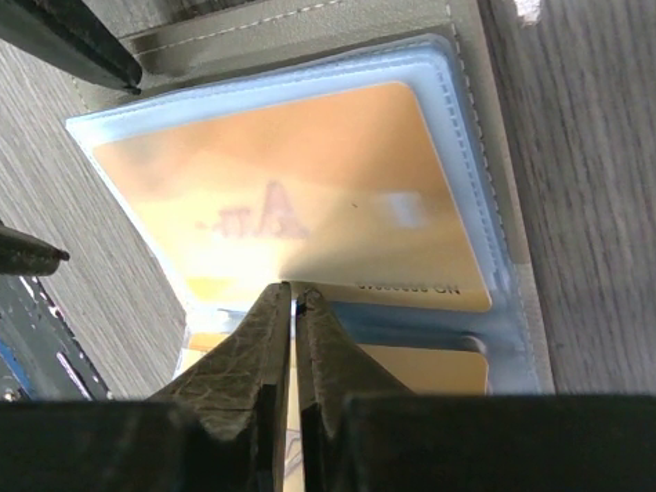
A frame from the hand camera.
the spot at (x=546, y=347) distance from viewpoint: 0.13 m.
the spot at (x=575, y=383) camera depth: 0.13 m.
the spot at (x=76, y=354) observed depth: 0.24 m.
